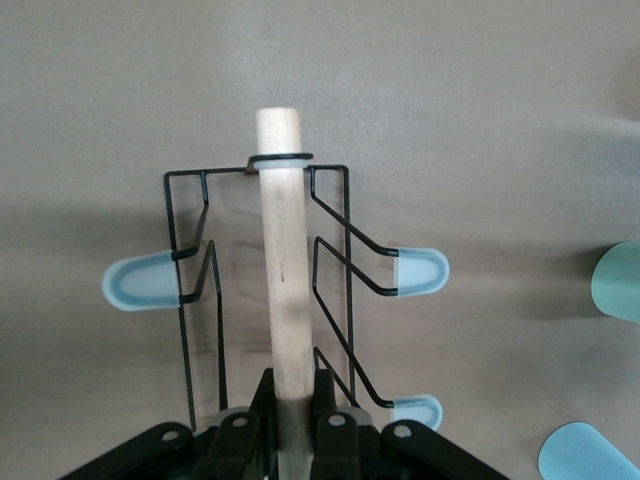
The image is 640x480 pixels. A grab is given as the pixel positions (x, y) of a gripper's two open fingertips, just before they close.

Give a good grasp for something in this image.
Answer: [[335, 280], [357, 249]]

